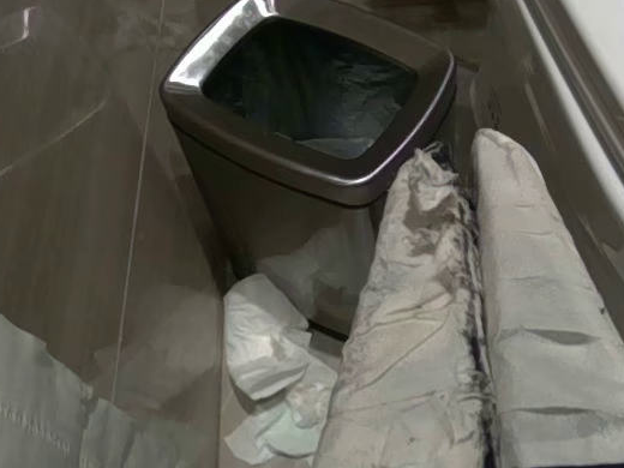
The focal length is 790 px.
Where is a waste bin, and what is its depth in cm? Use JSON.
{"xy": [309, 89], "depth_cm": 75.5}
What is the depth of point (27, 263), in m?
0.420
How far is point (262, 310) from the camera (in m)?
0.818
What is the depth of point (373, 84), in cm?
71.5
